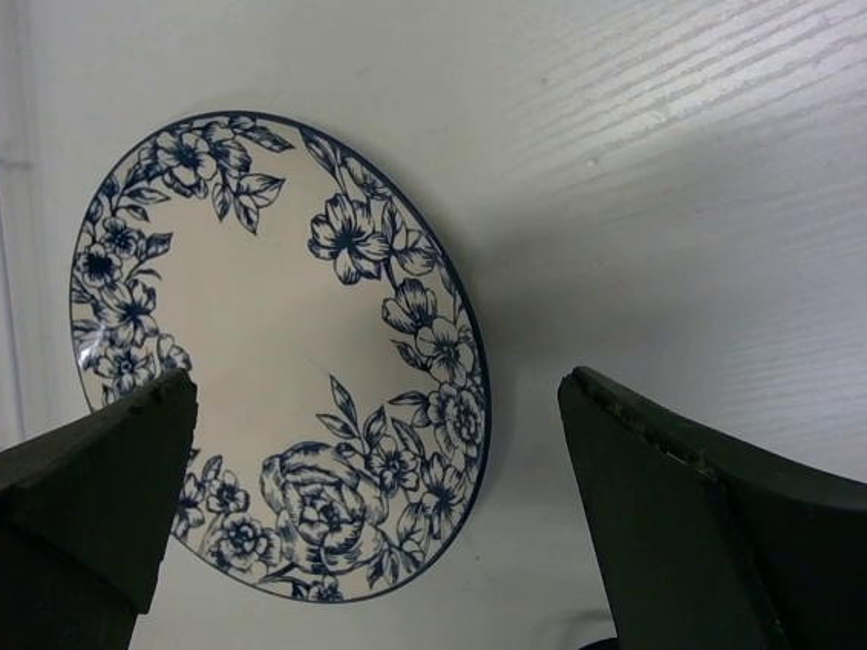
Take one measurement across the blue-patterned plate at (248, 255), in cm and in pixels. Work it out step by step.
Real size: about 20.6 cm
Edge pixels: (146, 138), (423, 570)
Apparent size = sqrt((423 - 146)^2 + (570 - 138)^2) = 513 px
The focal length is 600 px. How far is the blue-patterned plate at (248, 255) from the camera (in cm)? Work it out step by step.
Depth = focal length * real size / apparent size = 600 * 20.6 / 513 = 24.1 cm
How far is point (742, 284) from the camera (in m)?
0.184
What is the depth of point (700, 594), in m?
0.084
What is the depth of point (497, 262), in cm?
21.7
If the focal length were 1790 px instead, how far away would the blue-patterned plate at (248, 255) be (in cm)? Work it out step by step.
Depth = focal length * real size / apparent size = 1790 * 20.6 / 513 = 71.9 cm
